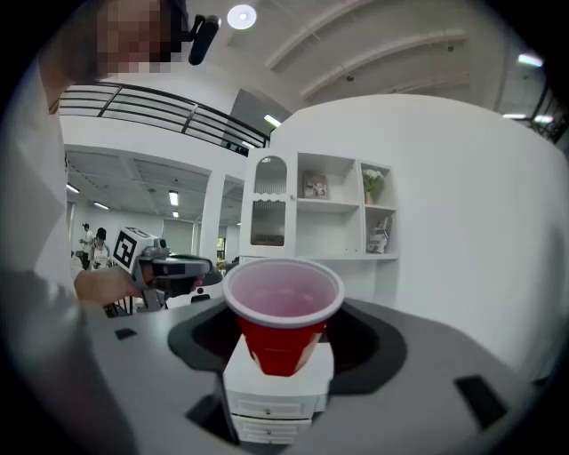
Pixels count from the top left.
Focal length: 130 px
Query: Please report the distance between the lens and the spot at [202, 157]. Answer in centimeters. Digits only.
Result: 171.7
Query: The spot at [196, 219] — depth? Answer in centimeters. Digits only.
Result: 375.9
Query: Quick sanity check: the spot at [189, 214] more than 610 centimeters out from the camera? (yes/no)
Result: No
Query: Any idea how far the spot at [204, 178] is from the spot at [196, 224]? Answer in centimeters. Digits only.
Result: 195.5
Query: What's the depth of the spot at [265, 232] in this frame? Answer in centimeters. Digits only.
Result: 72.0
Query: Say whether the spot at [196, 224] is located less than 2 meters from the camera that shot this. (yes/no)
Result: No
